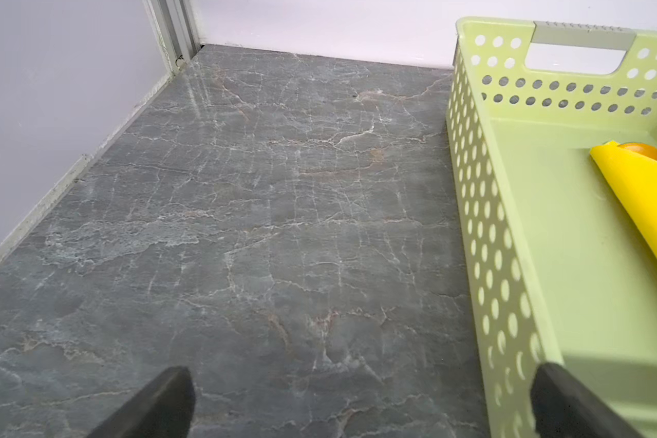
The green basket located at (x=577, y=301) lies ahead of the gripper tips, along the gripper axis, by 9 cm.
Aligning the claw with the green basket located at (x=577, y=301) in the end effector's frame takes 13 cm right and 6 cm down.
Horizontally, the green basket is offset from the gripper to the right.
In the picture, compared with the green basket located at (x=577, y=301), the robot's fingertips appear lower.
